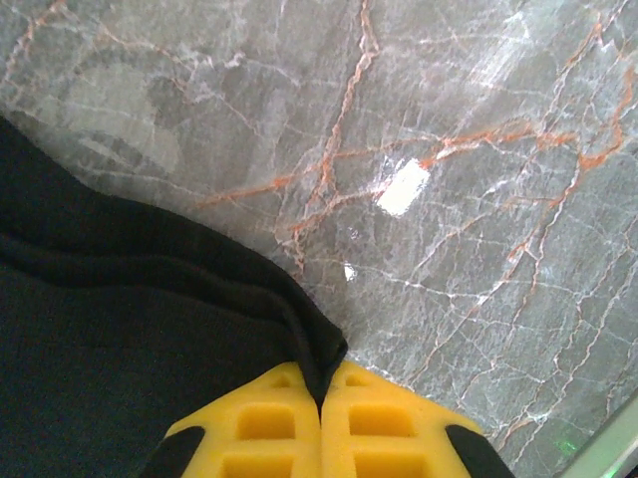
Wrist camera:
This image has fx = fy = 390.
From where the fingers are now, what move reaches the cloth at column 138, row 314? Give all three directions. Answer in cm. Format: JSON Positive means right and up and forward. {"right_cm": -4.1, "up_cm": 2.0, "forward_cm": 0.0}
